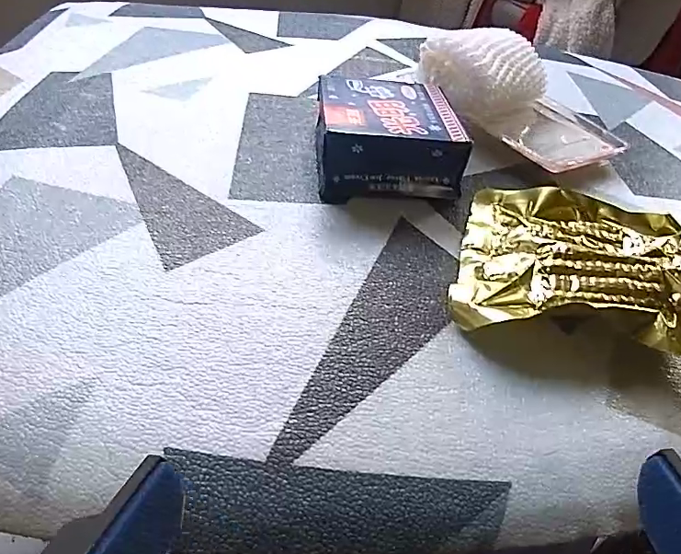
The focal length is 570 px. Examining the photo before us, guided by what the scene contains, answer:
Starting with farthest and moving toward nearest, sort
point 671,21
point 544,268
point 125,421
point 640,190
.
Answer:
point 671,21, point 640,190, point 544,268, point 125,421

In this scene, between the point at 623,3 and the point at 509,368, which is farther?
the point at 623,3

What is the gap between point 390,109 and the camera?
31.2cm

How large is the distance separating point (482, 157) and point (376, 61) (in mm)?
184

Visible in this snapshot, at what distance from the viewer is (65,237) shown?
0.26 m

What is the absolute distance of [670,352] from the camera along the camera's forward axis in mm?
215

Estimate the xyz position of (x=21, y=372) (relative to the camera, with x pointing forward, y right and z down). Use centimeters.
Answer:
(19.7, -12.7, 3.6)

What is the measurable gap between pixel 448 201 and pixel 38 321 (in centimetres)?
22.4

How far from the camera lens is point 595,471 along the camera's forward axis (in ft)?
0.62

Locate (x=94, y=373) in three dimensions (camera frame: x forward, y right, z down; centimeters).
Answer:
(20.2, -9.6, 3.6)

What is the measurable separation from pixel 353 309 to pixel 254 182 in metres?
0.11

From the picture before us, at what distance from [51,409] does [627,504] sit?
8.63 inches

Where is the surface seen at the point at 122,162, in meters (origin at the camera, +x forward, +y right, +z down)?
(0.317, -0.132, -0.068)

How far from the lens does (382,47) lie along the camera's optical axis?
20.85 inches

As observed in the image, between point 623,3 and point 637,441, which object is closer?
point 637,441

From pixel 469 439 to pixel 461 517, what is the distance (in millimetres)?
31

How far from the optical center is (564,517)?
0.588 feet

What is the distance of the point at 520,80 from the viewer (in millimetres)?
377

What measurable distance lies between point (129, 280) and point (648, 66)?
4.299ft

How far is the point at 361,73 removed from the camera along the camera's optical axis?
46.1 cm

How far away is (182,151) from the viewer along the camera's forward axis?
33.3cm

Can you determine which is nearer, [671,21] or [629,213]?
[629,213]

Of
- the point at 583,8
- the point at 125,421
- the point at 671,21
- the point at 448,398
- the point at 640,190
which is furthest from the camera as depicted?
the point at 671,21
